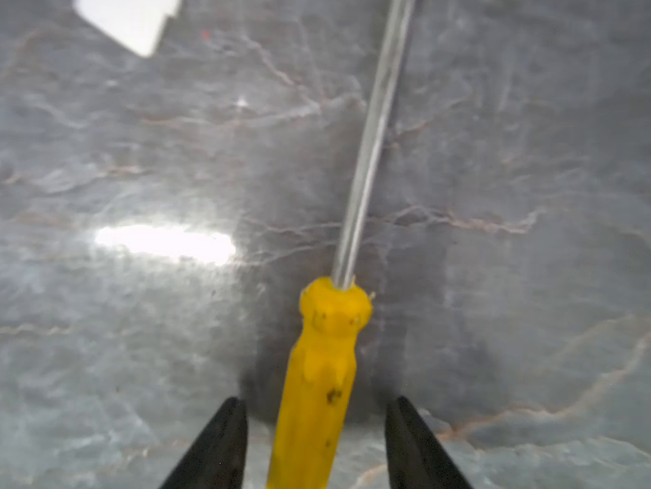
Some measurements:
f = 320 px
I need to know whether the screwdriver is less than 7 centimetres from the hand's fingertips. yes
